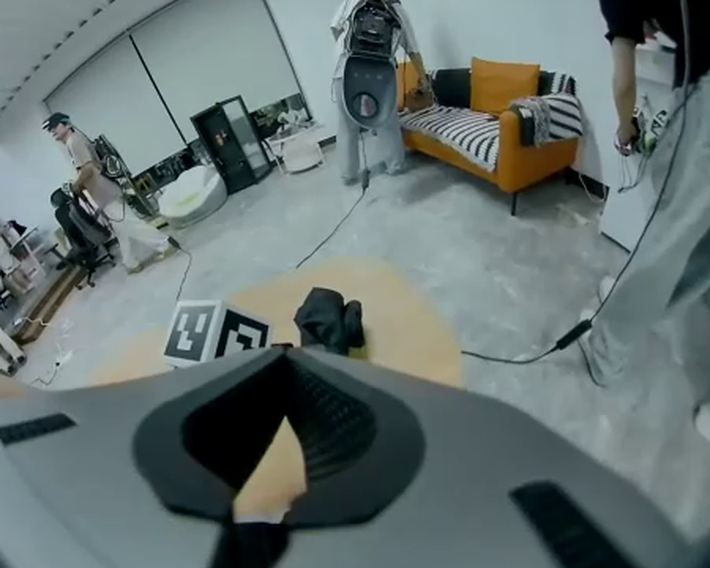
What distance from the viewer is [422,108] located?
5.383ft

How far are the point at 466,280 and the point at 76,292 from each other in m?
3.85

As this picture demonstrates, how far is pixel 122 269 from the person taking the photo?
181.4 cm

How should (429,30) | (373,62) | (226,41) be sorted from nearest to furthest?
1. (373,62)
2. (429,30)
3. (226,41)

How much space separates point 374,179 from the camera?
1.77m

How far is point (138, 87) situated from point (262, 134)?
1.78 metres

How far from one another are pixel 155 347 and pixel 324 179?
1909 mm

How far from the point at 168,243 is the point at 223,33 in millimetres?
2551

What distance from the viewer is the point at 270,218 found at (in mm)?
1750

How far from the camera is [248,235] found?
1651mm

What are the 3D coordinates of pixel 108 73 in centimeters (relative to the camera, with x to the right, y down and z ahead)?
(-285.5, -246.6, 114.4)

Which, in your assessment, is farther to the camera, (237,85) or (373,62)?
(237,85)

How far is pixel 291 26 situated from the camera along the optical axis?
1.65 m

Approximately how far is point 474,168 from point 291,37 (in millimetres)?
2530

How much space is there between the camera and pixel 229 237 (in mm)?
1700

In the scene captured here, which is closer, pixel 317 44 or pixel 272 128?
pixel 317 44

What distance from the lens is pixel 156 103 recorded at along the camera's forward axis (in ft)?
5.59

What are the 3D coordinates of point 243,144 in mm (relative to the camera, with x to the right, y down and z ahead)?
(-1193, -1546, 2155)

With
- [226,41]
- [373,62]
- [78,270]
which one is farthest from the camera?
[78,270]

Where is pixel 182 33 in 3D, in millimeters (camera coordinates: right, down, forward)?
(-1808, -2822, 1303)

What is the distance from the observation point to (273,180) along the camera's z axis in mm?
2327

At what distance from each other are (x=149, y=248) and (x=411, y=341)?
2.35 meters
